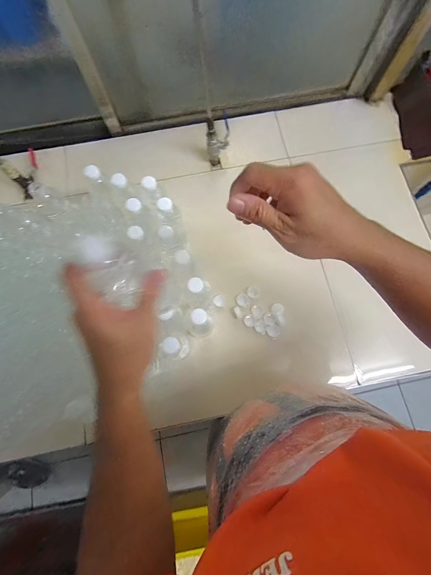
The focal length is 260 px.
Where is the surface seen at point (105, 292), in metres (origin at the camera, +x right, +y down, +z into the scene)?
(-0.105, 0.005, 0.251)

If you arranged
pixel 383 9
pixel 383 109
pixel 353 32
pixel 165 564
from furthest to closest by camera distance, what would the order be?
pixel 383 109, pixel 353 32, pixel 383 9, pixel 165 564

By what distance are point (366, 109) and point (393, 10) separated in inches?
9.26

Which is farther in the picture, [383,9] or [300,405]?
[383,9]

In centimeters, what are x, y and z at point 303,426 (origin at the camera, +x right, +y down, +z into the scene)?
(10.3, 16.2, 30.8)

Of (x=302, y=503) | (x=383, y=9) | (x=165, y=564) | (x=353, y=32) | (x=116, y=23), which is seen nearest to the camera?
(x=302, y=503)

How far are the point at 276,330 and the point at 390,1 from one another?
30.61 inches

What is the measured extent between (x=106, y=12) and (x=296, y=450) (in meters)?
0.810

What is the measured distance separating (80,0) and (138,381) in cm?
69.5

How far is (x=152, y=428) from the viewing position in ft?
1.842

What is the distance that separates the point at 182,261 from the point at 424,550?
1.367 feet

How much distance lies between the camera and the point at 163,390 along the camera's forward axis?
0.595 metres

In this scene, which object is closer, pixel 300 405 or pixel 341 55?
pixel 300 405

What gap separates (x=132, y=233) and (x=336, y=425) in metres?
0.427

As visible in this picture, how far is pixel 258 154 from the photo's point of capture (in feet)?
3.360

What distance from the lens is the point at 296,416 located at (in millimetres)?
320

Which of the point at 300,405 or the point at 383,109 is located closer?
the point at 300,405

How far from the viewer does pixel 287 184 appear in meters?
0.230

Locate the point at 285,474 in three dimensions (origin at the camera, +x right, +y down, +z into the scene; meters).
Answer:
(0.071, 0.189, 0.267)

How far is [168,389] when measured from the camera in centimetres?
60.3

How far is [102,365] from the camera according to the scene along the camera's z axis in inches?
10.05

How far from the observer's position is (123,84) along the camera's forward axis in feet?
2.097

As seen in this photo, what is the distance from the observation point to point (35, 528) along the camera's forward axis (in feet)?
3.059
